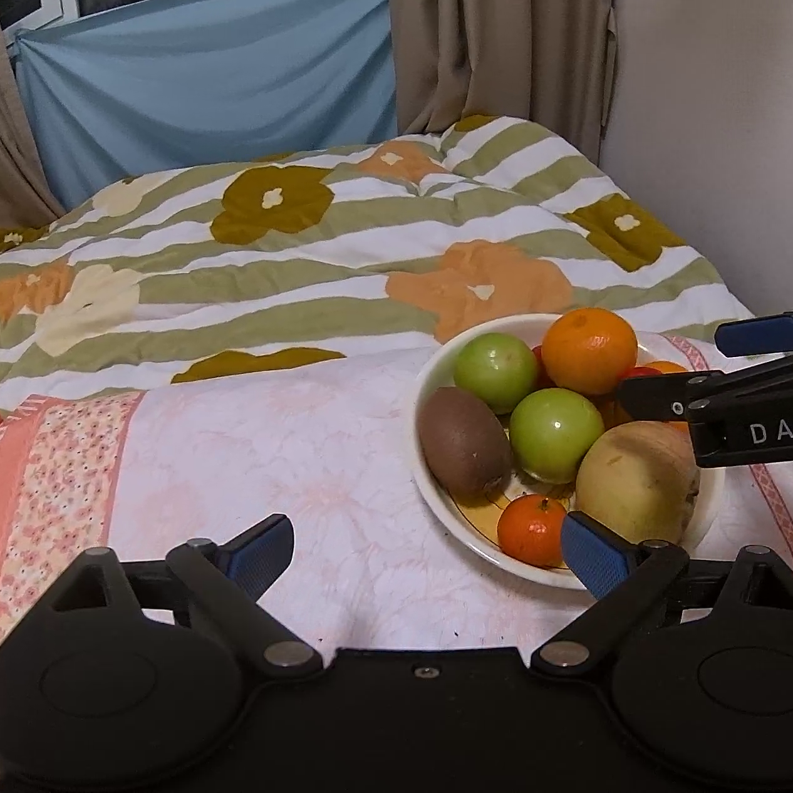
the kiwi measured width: 1.9 in
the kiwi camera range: 9.8 in
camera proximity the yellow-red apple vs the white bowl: the yellow-red apple
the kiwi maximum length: 2.7 in
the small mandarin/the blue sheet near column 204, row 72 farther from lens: the blue sheet
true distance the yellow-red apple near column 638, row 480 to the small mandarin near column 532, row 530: 2.3 in
